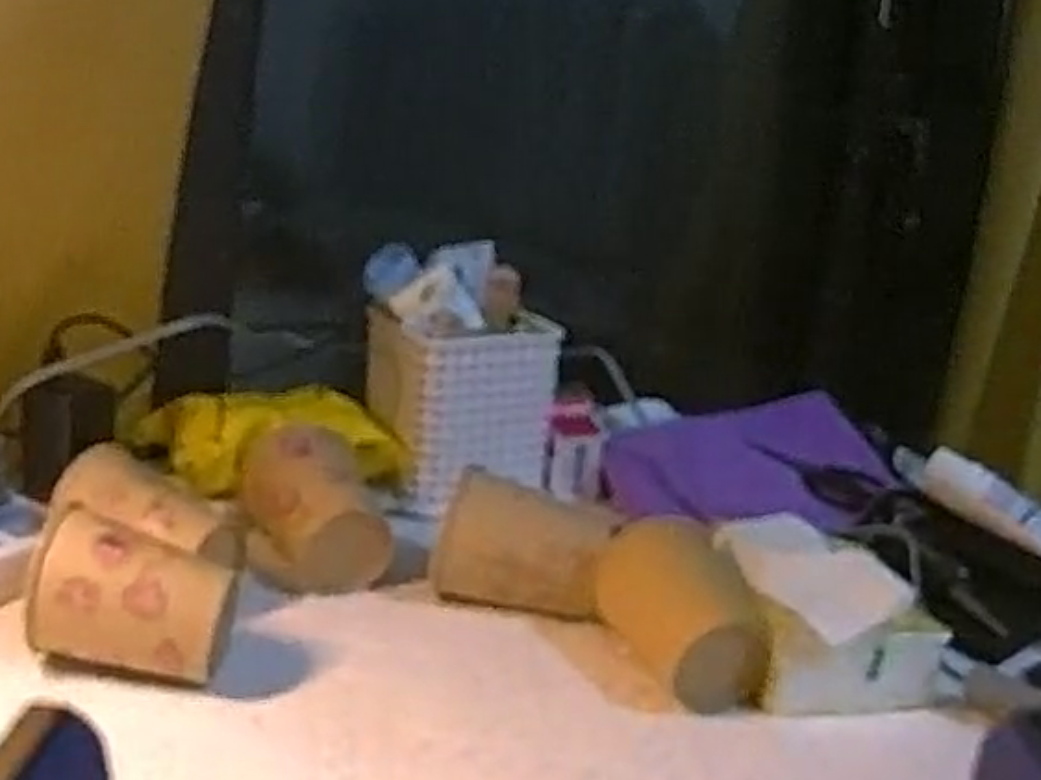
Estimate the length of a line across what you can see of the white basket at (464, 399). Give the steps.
Real size ≈ 11.1 cm
Edges: (373, 410), (549, 415)
Size in the image = sqrt((549 - 373)^2 + (415 - 410)^2) = 176 px
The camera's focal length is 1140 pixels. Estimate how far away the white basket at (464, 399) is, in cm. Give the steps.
Distance = focal length * real size / size in the image = 1140 * 11.1 / 176 = 71.9 cm
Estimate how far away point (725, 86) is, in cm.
116.5
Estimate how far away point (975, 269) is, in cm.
119.5
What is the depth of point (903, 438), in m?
1.288
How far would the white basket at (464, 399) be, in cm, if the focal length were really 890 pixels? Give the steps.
Distance = focal length * real size / size in the image = 890 * 11.1 / 176 = 56.1 cm
